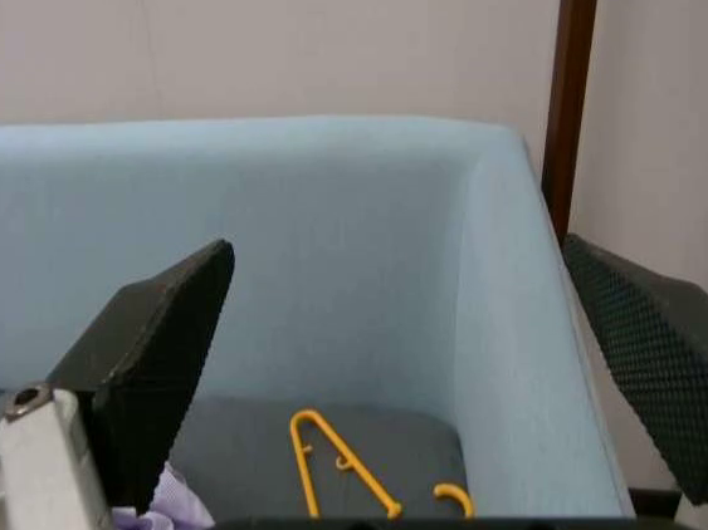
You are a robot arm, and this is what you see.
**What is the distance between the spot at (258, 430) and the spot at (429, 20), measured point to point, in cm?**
59.1 centimeters

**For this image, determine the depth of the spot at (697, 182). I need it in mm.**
673 millimeters

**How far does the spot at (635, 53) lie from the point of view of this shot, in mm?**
624 millimeters

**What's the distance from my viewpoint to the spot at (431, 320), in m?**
0.689 meters

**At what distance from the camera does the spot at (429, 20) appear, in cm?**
68.4 centimeters

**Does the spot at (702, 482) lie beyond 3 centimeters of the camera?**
Yes

